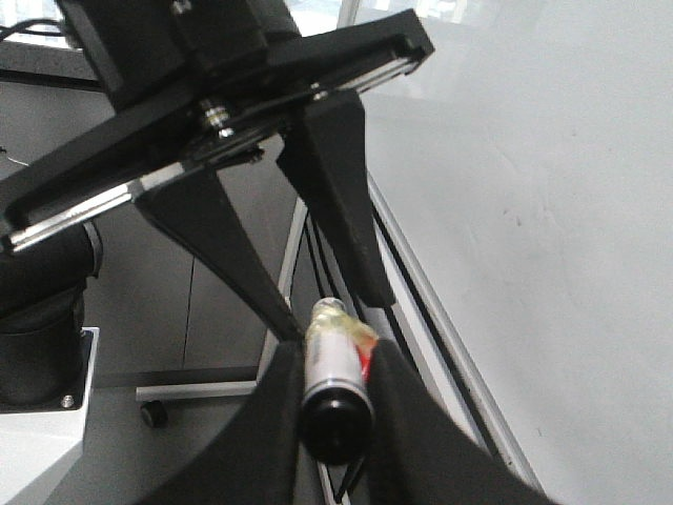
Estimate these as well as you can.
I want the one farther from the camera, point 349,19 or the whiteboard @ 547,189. Point 349,19.
